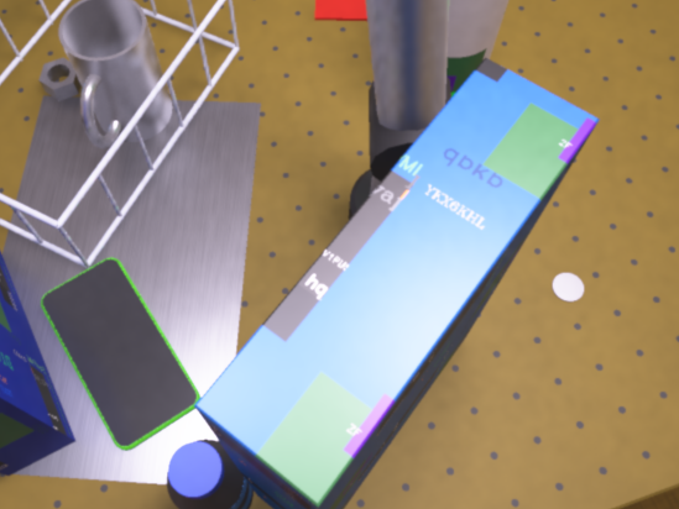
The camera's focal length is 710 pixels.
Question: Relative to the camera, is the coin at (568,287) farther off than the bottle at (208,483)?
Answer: yes

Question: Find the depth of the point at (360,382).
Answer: around 9.6 inches

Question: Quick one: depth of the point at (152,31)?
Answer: around 26.6 inches

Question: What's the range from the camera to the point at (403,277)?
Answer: around 10.3 inches

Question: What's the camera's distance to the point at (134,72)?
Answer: around 21.5 inches

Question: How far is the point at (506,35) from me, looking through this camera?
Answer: around 26.8 inches

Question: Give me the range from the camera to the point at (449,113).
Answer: around 11.5 inches

